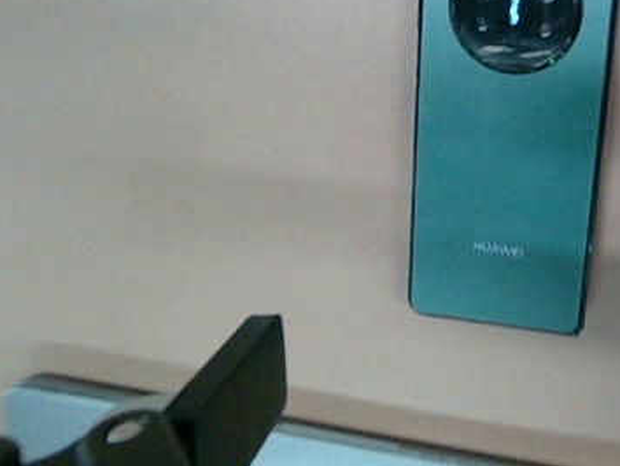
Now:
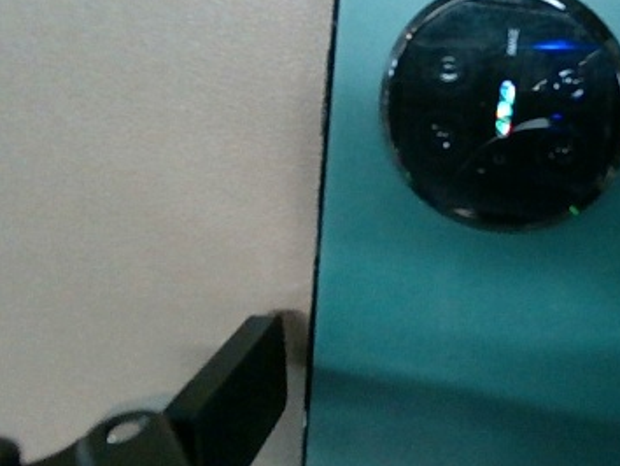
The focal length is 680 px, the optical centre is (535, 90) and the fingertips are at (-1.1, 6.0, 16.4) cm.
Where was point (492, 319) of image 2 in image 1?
[508, 130]
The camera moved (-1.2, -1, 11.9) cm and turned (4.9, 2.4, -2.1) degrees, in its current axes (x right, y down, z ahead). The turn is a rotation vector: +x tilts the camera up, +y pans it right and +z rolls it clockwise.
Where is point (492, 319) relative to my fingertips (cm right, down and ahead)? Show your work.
Match in image 1: (508, 130)
Lens distortion: small
Corrected for the turn = (508, 130) rotated by (-4.9, -2.4, 2.1) degrees = (476, 187)
Parallax in y = 187 - 319 = -132 px
Pixels from centre = 187 - 90 = 97 px
Depth = (focal length · move down - pixels from centre · move ahead) / parallax = (680 · (-1) - 97 · 11.9) / (-132) = (-680 - 1154.3) / (-132) = -1834.3 / (-132) = 13.9 cm
Right of the camera = (x - centre x) · depth / focal length = (492 - 535) · 13.9 / 680 = -0.9 cm
Down from the camera = (y - centre y) · depth / focal length = (319 - 90) · 13.9 / 680 = 4.7 cm
From the fingertips = (right, down, depth) - fingertips = (-0.9, 4.7, 13.9) - (-1.1, 6.0, 16.4) = (0.2, -1.3, -2.5) cm
Between the fingers? maybe
